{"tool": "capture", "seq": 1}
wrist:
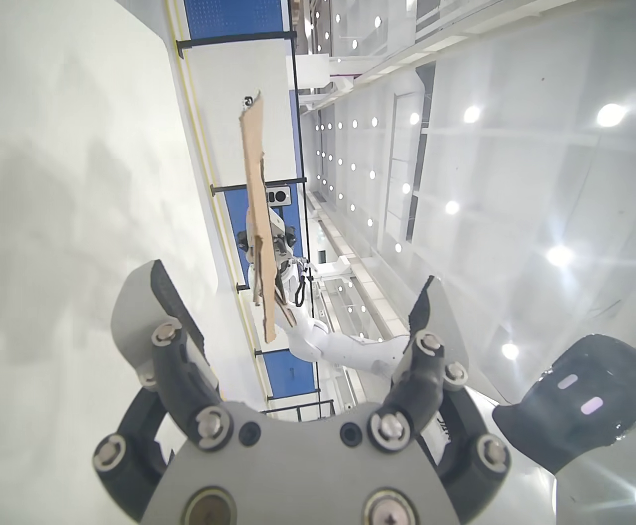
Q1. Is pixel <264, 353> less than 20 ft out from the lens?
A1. Yes

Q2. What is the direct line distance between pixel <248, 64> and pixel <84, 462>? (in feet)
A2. 10.2

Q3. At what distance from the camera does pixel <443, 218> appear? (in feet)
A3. 14.9

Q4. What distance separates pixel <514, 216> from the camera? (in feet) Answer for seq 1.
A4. 10.9

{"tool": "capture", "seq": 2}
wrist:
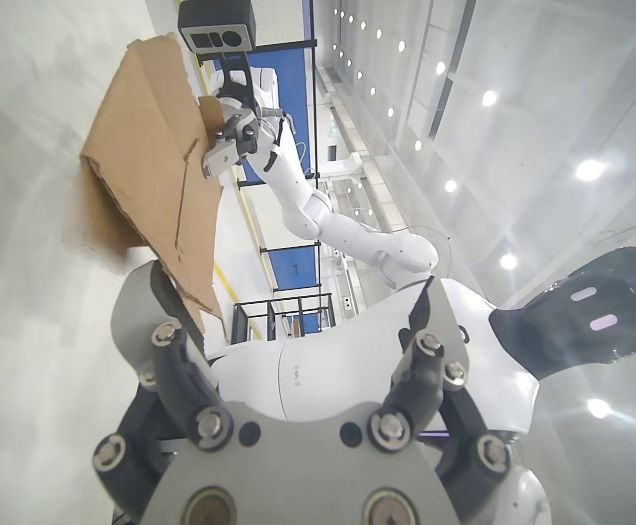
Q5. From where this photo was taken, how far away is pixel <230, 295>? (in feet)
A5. 8.6

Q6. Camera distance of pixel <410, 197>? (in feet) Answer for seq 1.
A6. 17.3

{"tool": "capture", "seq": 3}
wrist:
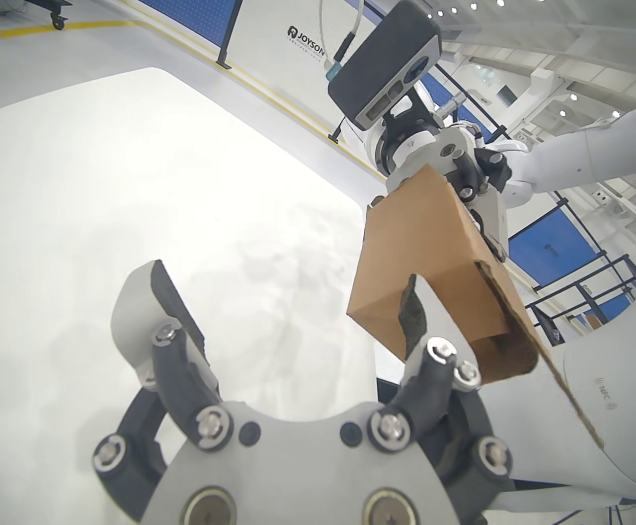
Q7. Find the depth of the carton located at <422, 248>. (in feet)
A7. 0.4

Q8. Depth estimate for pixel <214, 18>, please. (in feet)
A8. 7.0

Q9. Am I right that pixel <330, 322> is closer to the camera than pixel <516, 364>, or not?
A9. No

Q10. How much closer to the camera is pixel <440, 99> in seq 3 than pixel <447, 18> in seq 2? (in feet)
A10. 4.3

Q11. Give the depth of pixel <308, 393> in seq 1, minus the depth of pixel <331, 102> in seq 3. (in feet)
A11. 7.0

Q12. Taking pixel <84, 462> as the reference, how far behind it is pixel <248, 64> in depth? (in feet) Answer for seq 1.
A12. 7.0

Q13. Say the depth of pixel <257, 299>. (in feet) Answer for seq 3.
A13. 1.0

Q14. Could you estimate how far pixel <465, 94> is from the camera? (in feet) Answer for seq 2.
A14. 12.6

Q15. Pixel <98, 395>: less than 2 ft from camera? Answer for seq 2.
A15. Yes

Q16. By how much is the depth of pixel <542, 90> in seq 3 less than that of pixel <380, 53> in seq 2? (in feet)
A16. 5.8

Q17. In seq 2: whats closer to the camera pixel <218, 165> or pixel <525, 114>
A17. pixel <218, 165>

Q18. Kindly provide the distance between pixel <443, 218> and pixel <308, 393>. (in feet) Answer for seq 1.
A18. 14.2

